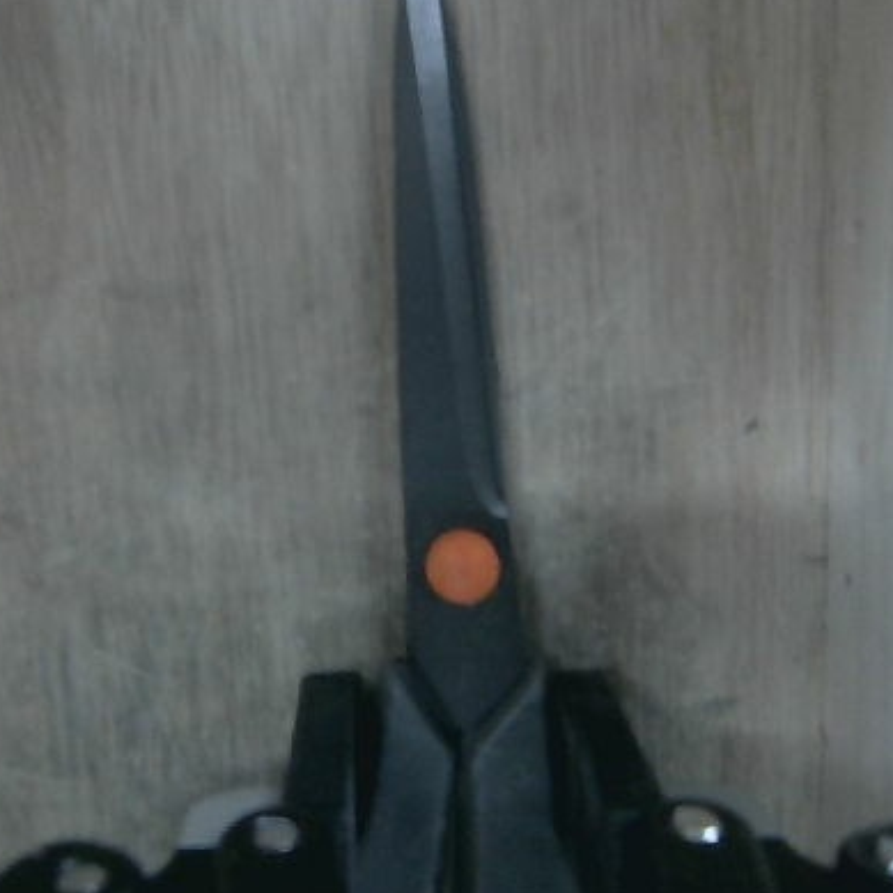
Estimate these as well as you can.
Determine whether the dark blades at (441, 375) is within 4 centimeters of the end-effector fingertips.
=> no
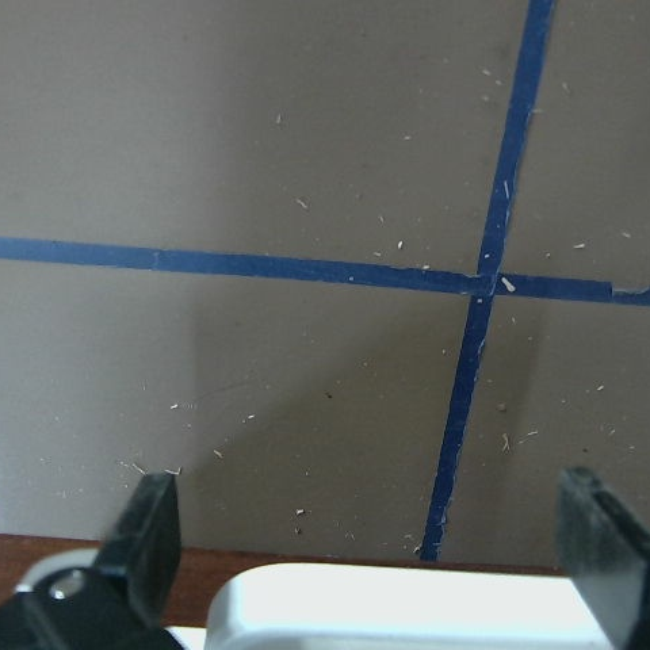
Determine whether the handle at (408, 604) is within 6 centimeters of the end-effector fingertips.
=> yes
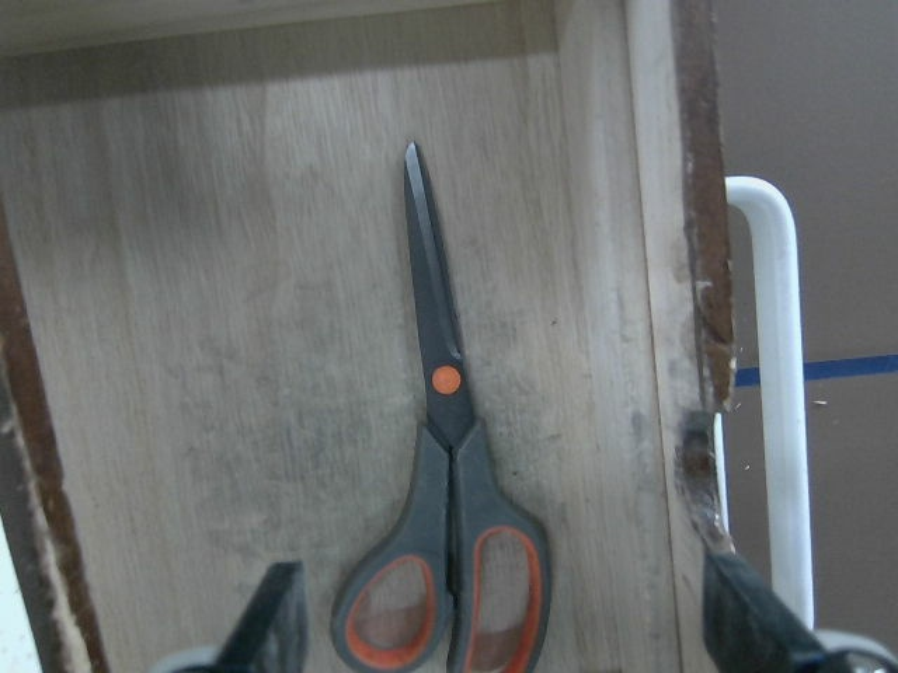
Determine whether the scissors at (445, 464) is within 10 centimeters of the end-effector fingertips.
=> yes
